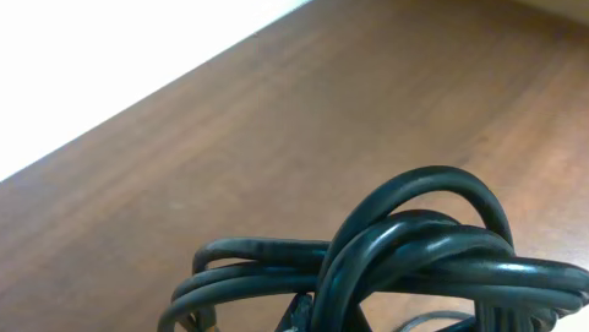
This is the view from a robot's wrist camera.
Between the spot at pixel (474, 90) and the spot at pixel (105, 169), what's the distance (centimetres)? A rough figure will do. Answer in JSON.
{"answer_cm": 52}

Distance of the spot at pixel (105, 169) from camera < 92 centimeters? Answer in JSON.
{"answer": true}

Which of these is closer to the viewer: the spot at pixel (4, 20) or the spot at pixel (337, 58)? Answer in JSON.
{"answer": "spot at pixel (4, 20)"}

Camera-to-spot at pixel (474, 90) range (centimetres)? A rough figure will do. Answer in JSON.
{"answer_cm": 57}

